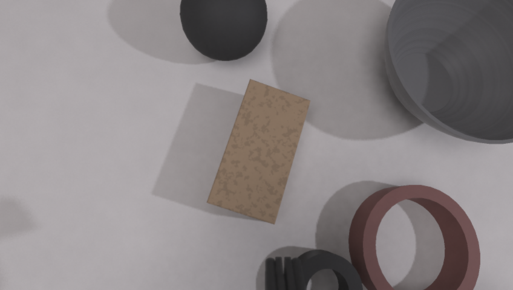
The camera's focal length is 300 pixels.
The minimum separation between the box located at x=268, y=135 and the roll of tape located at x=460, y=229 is 2.7 inches.
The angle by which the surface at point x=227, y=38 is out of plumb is 27 degrees.
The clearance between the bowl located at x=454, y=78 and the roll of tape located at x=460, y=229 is 1.7 inches.
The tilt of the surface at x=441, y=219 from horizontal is 90 degrees.
